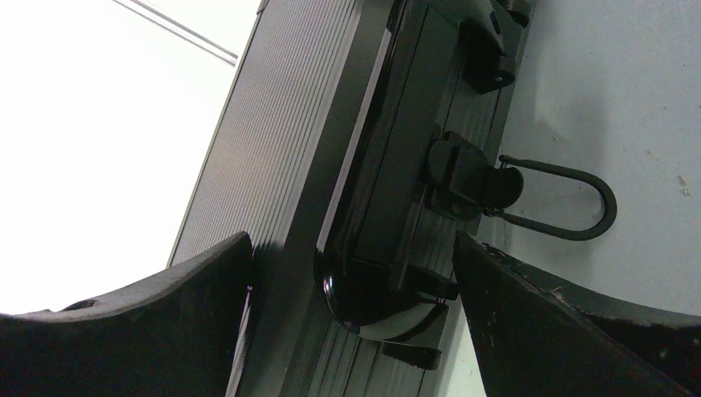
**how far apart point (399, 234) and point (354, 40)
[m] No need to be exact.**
0.07m

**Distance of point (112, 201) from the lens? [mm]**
Maybe 683mm.

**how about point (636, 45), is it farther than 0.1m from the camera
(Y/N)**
Y.

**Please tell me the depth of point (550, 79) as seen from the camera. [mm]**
Roughly 178mm from the viewpoint.

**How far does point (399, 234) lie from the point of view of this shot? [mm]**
Around 128mm.

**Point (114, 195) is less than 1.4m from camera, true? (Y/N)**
Y.

